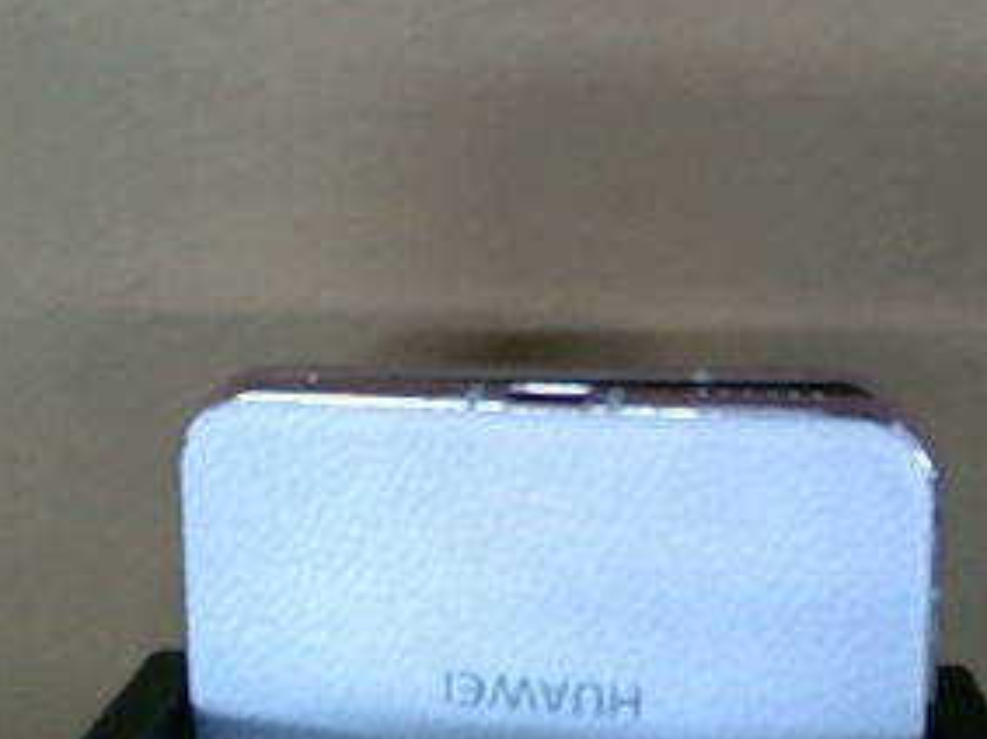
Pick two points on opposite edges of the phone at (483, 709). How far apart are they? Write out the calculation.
Actual size ≈ 7.3 cm
Opposite edges: (197, 709), (925, 709)
Size in the image = 925 - 197 = 728 px
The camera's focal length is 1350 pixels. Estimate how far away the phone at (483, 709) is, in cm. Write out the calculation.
Distance = focal length × actual size / size in the image = 1350 × 7.3 / 728 = 13.5 cm
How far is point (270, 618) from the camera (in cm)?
13.6
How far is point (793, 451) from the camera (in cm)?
13.0
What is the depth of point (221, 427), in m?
0.135
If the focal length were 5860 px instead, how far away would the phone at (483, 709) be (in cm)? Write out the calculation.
Distance = focal length × actual size / size in the image = 5860 × 7.3 / 728 = 58.8 cm
